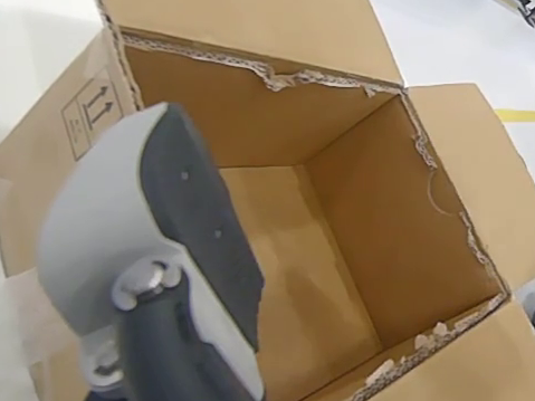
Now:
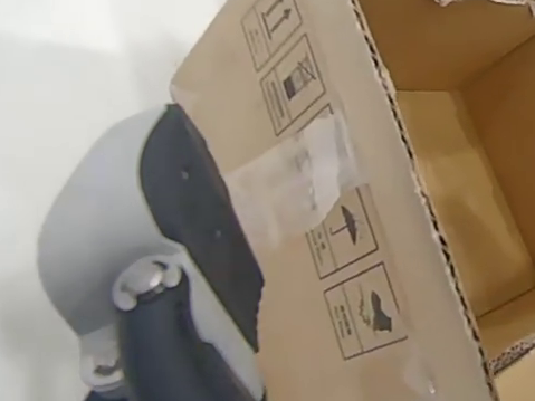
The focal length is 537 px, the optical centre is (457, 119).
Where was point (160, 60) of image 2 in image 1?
out of view
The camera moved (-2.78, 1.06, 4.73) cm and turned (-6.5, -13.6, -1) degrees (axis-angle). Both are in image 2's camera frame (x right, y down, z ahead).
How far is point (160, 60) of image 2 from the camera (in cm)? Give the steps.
In image 1: out of view, so can't triangulate
Estimated depth ~ 36.4 cm
